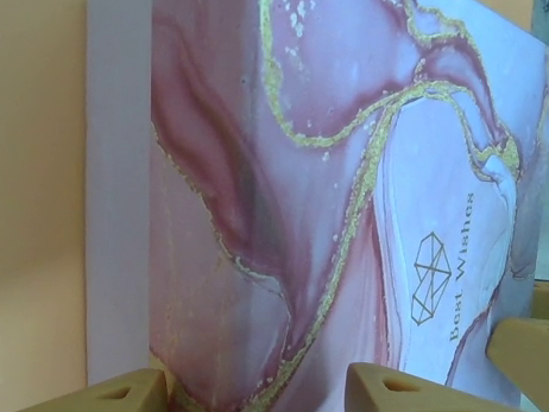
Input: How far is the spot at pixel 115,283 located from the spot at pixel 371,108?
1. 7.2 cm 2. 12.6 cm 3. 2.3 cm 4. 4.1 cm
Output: 1
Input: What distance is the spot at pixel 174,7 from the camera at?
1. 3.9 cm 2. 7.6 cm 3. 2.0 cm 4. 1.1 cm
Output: 2
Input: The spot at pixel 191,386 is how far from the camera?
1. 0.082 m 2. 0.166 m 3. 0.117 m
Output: 1
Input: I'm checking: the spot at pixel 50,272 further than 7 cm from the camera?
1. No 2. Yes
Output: 2
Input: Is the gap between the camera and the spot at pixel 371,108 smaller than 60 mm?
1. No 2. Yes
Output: 1
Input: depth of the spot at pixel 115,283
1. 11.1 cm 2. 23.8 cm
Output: 1
